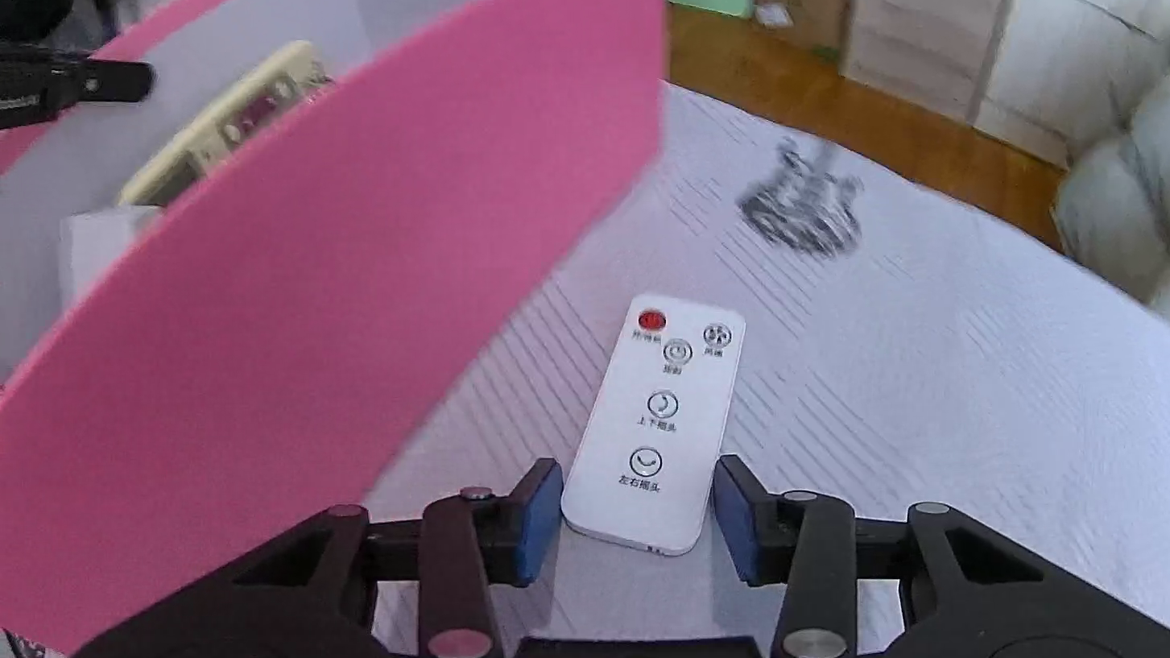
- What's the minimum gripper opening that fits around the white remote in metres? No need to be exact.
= 0.04
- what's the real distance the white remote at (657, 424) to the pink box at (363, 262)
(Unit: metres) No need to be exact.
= 0.09
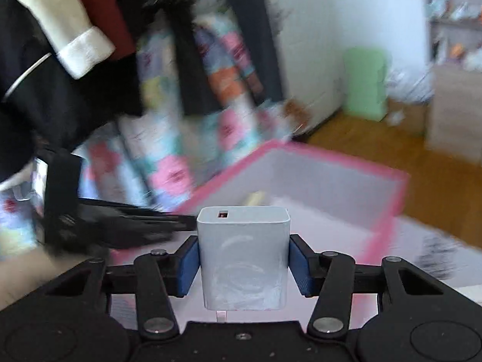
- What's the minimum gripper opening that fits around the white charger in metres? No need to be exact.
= 0.04
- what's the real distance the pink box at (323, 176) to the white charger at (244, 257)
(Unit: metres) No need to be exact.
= 0.28
